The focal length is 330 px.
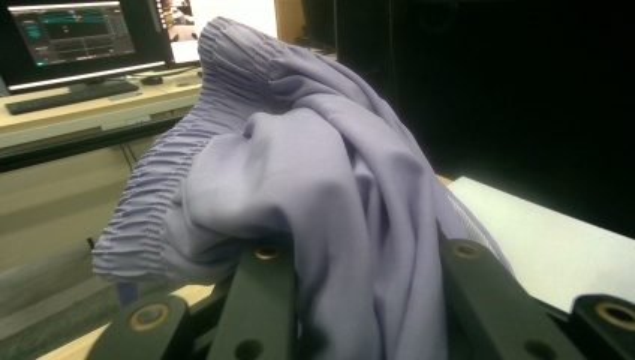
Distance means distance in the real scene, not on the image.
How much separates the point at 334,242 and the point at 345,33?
1.471 m

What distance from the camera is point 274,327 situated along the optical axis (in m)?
0.054

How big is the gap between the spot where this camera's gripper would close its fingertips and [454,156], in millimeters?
1431

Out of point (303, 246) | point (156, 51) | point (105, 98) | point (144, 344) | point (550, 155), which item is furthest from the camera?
point (156, 51)

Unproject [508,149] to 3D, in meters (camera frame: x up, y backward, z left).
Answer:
(0.115, -1.201, -0.708)

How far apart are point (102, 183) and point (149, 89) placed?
430 millimetres

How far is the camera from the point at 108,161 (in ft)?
3.981

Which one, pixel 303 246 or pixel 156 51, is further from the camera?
pixel 156 51

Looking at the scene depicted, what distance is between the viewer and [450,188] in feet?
2.228

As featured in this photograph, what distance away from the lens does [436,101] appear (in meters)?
1.422

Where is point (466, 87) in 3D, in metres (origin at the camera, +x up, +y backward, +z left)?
(0.368, -1.290, -0.593)

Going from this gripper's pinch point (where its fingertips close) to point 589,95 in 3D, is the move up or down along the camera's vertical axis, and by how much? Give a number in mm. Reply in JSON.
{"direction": "up", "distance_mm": 259}

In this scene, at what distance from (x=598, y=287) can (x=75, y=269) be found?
1792mm

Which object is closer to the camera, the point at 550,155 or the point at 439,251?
the point at 439,251

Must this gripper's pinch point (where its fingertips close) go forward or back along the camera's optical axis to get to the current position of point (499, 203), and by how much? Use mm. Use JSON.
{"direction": "forward", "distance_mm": 507}

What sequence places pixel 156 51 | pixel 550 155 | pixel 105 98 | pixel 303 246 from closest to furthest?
1. pixel 303 246
2. pixel 550 155
3. pixel 105 98
4. pixel 156 51

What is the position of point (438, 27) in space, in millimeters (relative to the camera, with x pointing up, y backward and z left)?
(632, -1341, -499)

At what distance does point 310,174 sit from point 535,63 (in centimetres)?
128.1

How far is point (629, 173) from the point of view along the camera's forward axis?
0.912 meters

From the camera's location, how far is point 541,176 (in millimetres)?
1122

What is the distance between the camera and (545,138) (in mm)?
1083

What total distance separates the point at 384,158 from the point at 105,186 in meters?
1.419

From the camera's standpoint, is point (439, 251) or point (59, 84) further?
point (59, 84)

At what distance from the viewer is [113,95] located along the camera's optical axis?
1285mm

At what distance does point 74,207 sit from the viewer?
3.921 ft

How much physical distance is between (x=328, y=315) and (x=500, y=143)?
1.352m

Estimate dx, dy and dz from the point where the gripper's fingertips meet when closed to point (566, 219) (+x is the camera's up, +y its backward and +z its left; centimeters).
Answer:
(-6.2, -45.5, -43.0)
